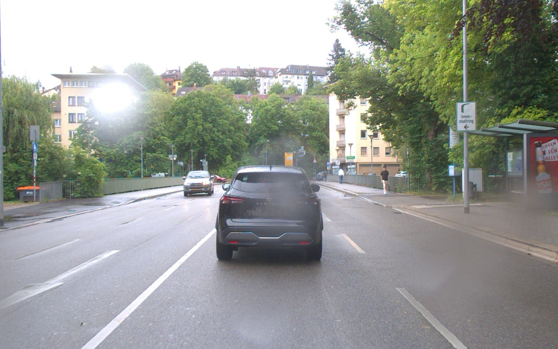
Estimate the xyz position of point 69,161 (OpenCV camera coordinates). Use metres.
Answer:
(-12.01, -0.72, 29.53)

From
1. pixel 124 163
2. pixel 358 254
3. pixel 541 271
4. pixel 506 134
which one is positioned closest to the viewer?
pixel 541 271

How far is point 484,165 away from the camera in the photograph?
24.5m

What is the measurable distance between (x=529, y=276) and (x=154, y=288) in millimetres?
5410

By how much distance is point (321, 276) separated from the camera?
7586 mm

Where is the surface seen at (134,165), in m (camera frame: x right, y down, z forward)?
(-20.89, -1.31, 74.25)

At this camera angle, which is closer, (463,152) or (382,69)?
(463,152)

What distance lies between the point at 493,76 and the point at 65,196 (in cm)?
2497

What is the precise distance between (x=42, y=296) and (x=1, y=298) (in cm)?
49

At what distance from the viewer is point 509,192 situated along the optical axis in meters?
20.7

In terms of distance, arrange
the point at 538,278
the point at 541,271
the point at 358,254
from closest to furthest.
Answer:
the point at 538,278, the point at 541,271, the point at 358,254

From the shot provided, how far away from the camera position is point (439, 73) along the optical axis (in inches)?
852

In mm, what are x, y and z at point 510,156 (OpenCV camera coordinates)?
(9384, -684, 20500)

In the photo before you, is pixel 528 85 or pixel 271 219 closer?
pixel 271 219

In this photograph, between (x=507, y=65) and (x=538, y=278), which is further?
(x=507, y=65)

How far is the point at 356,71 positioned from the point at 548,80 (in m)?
16.5

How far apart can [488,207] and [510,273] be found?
1056cm

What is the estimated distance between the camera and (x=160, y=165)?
75.1m

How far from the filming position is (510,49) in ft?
67.8

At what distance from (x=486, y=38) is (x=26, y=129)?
26.9 meters

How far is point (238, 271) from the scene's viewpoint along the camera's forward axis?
7.92 metres

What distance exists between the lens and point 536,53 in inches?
818

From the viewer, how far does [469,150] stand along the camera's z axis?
74.6ft
